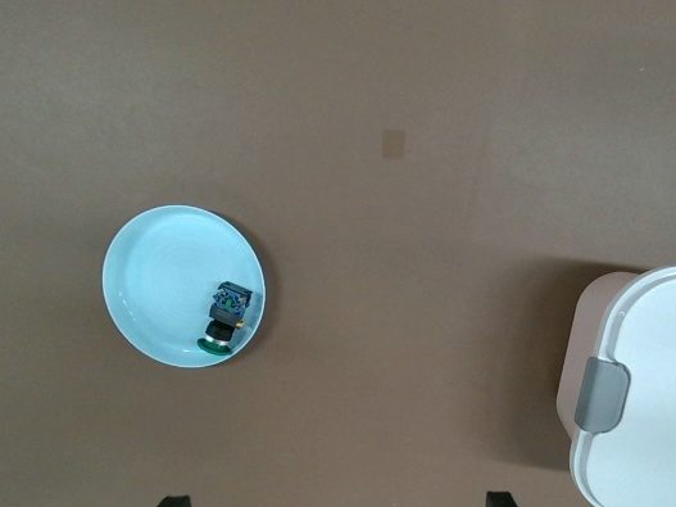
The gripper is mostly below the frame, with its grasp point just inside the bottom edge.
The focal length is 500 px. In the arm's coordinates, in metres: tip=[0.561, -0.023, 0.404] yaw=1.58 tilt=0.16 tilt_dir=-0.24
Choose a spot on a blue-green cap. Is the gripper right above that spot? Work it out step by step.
Blue-green cap: pixel (226, 320)
Going straight down, the gripper lands at: (378, 281)
Offset right in the picture ≈ -0.165 m
Offset up in the picture ≈ -0.034 m
Picture right, in the arm's axes = (cos(yaw), sin(yaw)) = (cos(1.58), sin(1.58)) = (-0.009, 1.000)
Picture up, in the arm's axes = (-sin(yaw), cos(yaw)) = (-1.000, -0.009)
Move = offset right · picture right + offset up · picture up = -0.165 · (-0.009, 1.000) + (-0.034) · (-1.000, -0.009) = (0.035, -0.165) m
Target = tip + move = (0.561, -0.023) + (0.035, -0.165) = (0.596, -0.188) m
Length of the move = √(0.035² + (-0.165)²) = 0.169 m
Lined up (within 0.02 m)? 0.169 ≥ 0.02, so no
